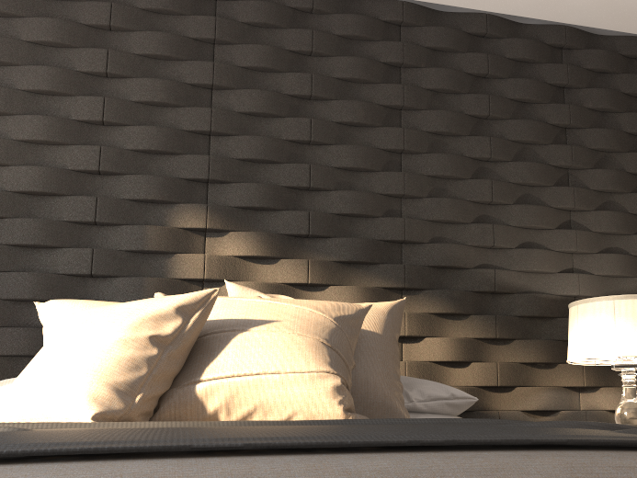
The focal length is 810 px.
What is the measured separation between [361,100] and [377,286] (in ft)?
2.66

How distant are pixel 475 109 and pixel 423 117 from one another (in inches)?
9.8

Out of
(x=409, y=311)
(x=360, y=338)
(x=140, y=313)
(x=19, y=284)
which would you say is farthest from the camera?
(x=409, y=311)

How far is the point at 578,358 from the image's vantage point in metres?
2.93

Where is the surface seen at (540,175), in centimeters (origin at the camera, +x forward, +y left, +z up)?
(353, -99, 29)

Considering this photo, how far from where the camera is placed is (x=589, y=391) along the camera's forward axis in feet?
11.1

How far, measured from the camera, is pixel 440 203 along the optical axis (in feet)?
11.2

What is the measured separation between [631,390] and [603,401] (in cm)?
44

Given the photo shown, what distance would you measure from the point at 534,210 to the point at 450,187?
389 millimetres

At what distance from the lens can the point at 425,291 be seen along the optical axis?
3337mm

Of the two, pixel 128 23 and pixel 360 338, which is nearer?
pixel 360 338

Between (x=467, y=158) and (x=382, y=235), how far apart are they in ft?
1.75

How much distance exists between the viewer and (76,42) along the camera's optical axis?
330cm

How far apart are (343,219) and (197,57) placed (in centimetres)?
88

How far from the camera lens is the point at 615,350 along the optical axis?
2.82 m

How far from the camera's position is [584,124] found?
3.65 metres

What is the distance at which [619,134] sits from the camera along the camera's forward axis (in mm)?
3658

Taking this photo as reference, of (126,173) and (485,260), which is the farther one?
(485,260)

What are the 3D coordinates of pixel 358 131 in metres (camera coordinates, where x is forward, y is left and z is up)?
(3.46, -0.18, 0.46)

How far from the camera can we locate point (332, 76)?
3.48 m

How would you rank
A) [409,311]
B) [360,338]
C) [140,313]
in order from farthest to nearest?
1. [409,311]
2. [360,338]
3. [140,313]

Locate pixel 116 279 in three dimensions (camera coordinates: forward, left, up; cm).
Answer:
(314, 74, -15)
